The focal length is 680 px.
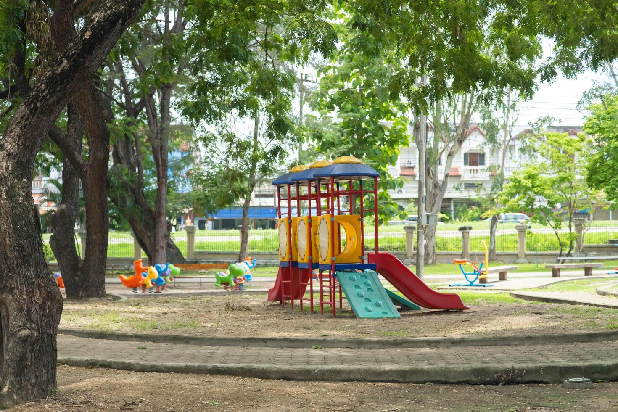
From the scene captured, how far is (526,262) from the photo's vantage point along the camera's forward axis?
36812 mm

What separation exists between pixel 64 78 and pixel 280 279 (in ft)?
32.8

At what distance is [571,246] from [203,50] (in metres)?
27.1

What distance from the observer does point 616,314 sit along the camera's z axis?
12141 millimetres

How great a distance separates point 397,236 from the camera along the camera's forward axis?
39750mm

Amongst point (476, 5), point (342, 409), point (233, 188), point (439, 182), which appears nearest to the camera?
point (342, 409)

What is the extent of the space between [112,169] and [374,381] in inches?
841

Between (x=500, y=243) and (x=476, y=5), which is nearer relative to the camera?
(x=476, y=5)

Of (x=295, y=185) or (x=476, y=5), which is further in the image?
(x=295, y=185)

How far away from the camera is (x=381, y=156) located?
1073 inches

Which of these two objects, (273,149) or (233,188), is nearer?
(273,149)

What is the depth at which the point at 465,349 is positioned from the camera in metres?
8.84

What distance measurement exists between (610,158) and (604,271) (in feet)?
22.1

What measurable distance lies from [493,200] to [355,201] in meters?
16.0

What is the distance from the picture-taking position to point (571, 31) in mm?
11484

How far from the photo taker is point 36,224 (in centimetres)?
640

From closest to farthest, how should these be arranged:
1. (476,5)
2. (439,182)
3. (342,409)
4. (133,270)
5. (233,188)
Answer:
(342,409)
(476,5)
(233,188)
(133,270)
(439,182)

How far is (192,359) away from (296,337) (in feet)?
6.50

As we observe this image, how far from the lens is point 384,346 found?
9.39 m

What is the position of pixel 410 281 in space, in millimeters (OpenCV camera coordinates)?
(2135, 1578, 14203)

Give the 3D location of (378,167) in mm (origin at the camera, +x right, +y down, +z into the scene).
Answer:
(2789, -1559, 27078)

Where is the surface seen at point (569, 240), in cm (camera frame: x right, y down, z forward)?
(1413, 186, 3672)

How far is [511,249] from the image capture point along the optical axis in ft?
129
